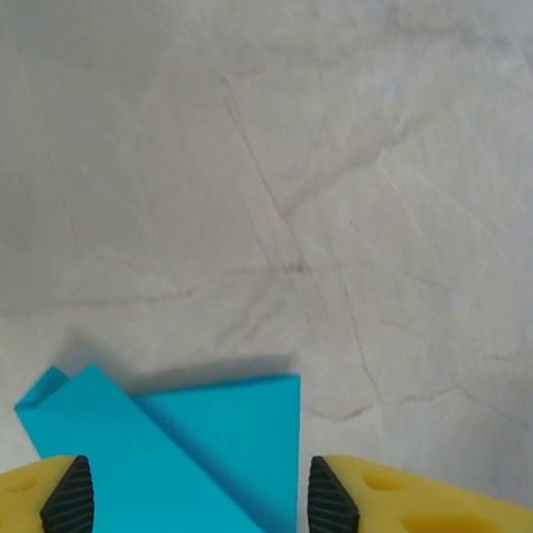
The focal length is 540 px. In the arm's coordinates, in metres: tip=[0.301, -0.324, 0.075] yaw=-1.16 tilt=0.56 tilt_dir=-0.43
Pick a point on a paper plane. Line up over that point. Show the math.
Paper plane: at (177, 499)
Spot straight below the gripper: (113, 399)
Gap right in the picture ≈ 0.017 m
Gap up in the picture ≈ -0.029 m
Picture right, in the arm's axes = (cos(yaw), sin(yaw)) = (cos(-1.16), sin(-1.16)) = (0.399, -0.917)
Picture up, in the arm's axes = (-sin(yaw), cos(yaw)) = (0.917, 0.399)
Move = gap right * picture right + gap up * picture up = 0.017 * (0.399, -0.917) + (-0.029) * (0.917, 0.399) = (-0.020, -0.027) m
New position = tip + move = (0.301, -0.324) + (-0.020, -0.027) = (0.281, -0.351) m
Distance to move = sqrt((-0.020)^2 + (-0.027)^2) = 0.034 m
Lined up already (within 0.02 m)? 0.034 >= 0.02, so no
